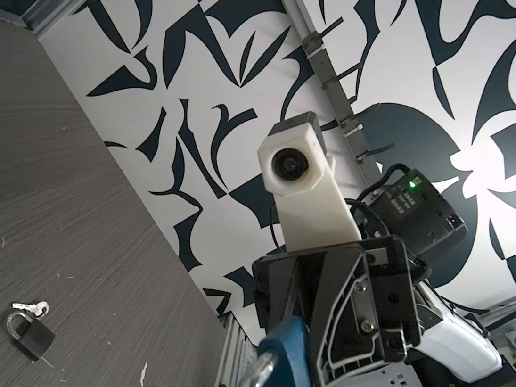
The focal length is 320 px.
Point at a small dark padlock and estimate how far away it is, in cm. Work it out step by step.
Location: (35, 339)
Opposite edges: (8, 316), (47, 348)
Size in the image = √((47 − 8)² + (348 − 316)²) = 50 px
Actual size ≈ 5.2 cm
Distance from the camera = focal length × actual size / size in the image = 320 × 5.2 / 50 = 33.3 cm
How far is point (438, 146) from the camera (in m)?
0.638
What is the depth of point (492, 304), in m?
0.730
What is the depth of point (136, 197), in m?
0.671
